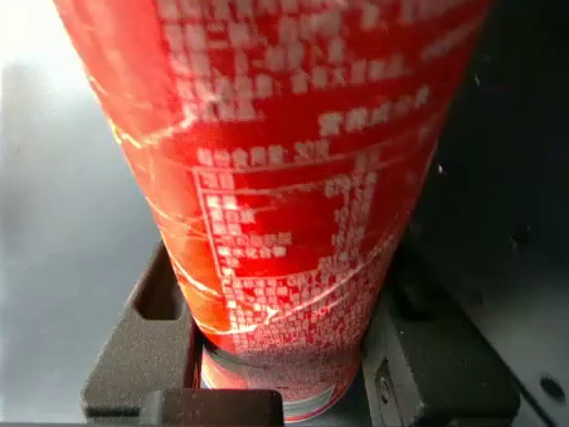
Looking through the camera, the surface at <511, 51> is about 3.3 inches away.
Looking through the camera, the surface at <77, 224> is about 8.8 inches away.
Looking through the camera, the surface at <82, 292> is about 7.7 inches away.
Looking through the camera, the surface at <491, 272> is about 4.3 inches away.
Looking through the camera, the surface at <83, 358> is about 6.9 inches away.
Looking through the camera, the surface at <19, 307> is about 7.4 inches away.
